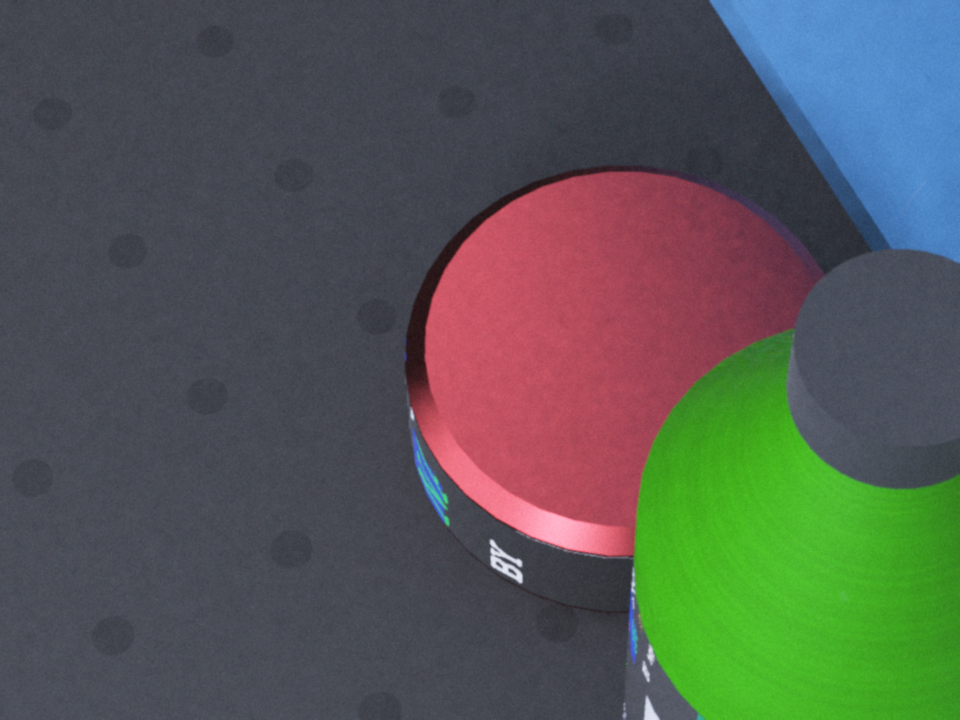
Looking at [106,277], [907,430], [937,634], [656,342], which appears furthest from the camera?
[106,277]

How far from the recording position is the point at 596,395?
0.558 meters

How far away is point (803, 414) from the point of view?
0.398 m

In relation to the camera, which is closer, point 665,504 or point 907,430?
point 907,430

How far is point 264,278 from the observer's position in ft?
2.007

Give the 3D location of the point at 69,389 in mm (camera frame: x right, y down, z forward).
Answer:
(-83, 6, 601)

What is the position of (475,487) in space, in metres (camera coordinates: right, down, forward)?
(-0.001, 0.024, 0.552)

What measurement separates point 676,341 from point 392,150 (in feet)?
0.306

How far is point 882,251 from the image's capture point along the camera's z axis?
0.401 metres

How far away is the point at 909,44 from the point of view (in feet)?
2.046

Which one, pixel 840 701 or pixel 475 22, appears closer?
pixel 840 701

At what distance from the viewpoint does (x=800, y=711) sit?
427mm

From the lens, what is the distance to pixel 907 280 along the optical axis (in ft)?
1.309

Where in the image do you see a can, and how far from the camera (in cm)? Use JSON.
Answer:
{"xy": [581, 359], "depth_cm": 56.2}

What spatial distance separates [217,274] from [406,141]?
1.98 inches

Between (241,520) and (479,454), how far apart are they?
5.9cm

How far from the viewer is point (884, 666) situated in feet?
1.380
